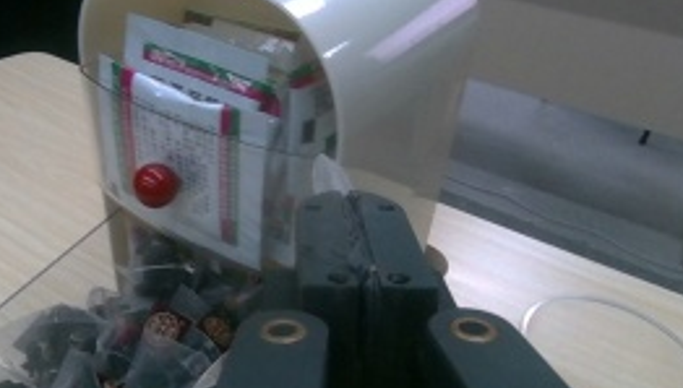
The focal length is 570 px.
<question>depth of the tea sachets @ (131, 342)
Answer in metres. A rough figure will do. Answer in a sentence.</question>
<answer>Along the camera's viewing axis, the tea sachets @ (131, 342) is 0.24 m out.</answer>
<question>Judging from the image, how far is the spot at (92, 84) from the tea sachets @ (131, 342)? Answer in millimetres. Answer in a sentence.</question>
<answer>Taking depth into account, the spot at (92, 84) and the tea sachets @ (131, 342) are 114 mm apart.</answer>
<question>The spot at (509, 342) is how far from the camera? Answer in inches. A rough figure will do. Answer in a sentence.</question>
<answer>The spot at (509, 342) lies at roughly 3 in from the camera.</answer>
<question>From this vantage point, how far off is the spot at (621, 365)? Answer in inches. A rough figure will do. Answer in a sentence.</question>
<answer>Measured from the camera, the spot at (621, 365) is 14 in away.</answer>
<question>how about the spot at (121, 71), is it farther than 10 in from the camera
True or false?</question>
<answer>false</answer>
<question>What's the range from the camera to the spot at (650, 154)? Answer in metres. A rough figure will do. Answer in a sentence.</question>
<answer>Relative to the camera, the spot at (650, 154) sits at a depth of 2.07 m.</answer>
